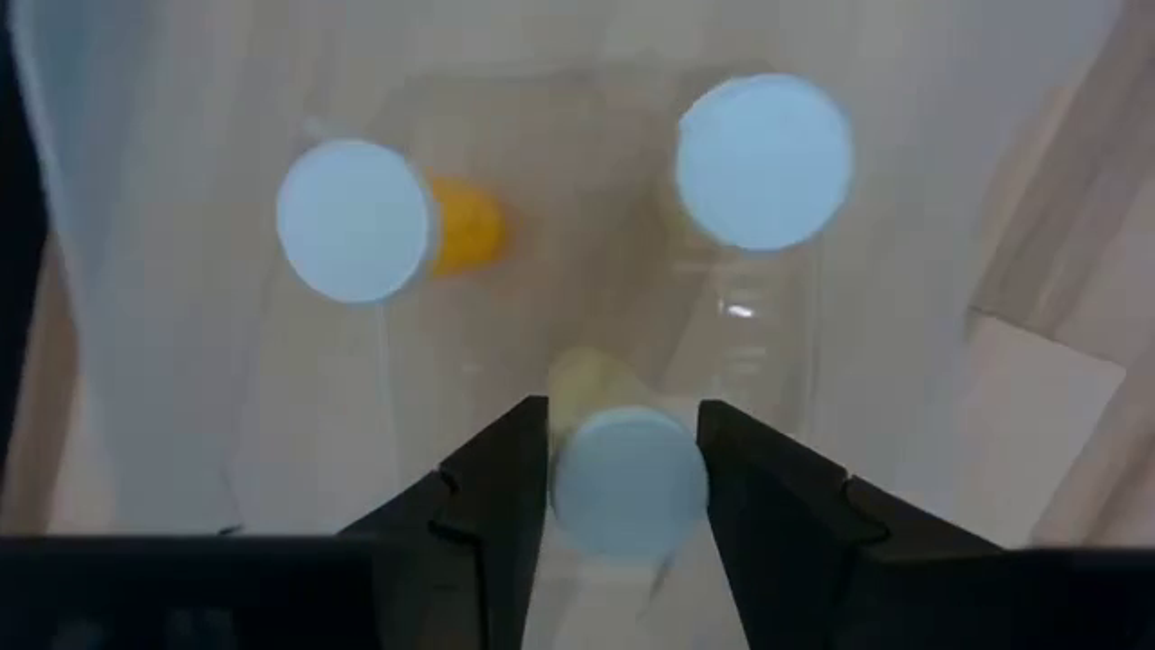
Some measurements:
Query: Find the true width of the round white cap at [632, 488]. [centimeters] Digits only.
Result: 2.5
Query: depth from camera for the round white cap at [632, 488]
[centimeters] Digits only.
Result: 9.5
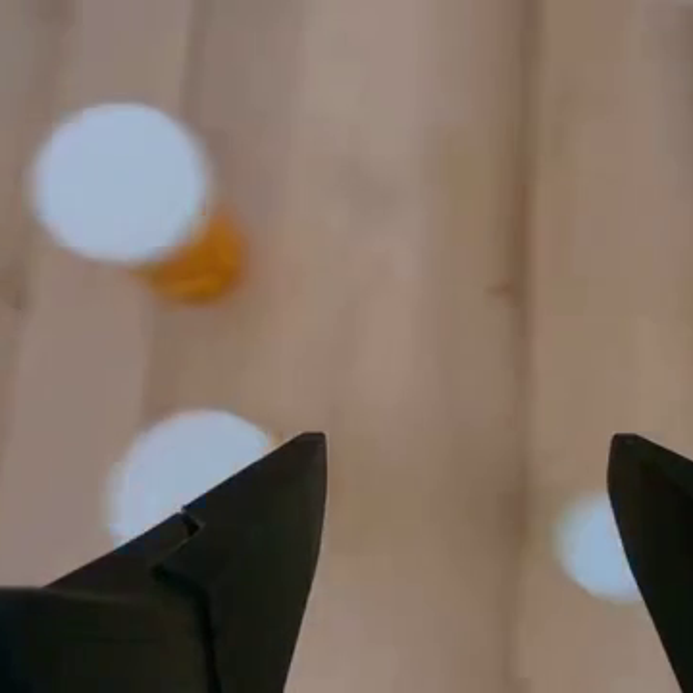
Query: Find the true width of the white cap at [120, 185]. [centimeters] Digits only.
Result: 4.6
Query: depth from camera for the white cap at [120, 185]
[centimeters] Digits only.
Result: 16.0
